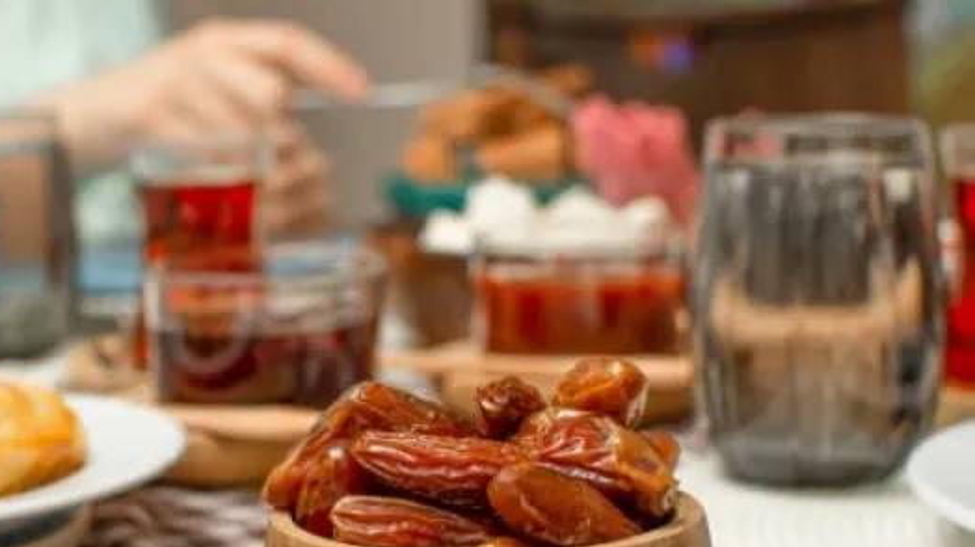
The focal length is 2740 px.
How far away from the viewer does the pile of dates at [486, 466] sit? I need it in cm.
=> Approximately 67.5 centimeters.
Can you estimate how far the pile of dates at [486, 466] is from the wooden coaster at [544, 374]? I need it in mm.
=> Close to 305 millimeters.
